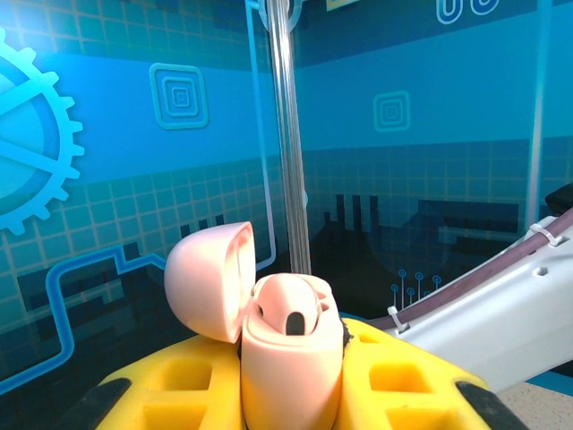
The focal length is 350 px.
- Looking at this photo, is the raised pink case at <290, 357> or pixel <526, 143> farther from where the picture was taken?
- pixel <526, 143>
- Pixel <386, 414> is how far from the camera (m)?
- 0.058 metres
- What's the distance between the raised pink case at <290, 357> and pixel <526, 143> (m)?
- 0.655 metres
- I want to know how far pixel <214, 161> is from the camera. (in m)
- 0.719 metres
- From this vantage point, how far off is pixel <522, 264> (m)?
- 0.183 metres
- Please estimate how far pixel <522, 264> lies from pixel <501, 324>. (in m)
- 0.034 metres
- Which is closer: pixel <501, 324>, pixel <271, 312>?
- pixel <271, 312>
